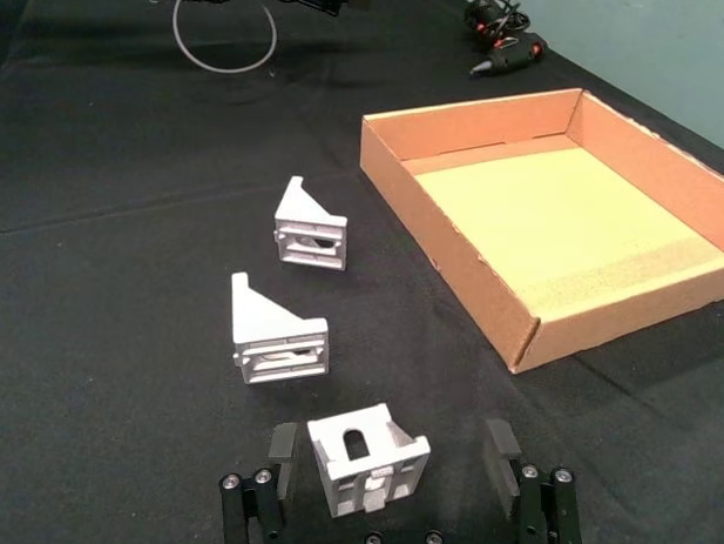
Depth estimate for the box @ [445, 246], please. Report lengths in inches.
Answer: 10.3 in
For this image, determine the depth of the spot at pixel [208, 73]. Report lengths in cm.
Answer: 45.0 cm
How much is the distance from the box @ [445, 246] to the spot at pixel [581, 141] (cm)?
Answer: 21.7 cm
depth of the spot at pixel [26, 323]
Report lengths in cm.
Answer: 23.0 cm
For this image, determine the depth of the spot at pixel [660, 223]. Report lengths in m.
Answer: 0.327 m
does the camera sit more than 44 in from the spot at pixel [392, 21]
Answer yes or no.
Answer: no
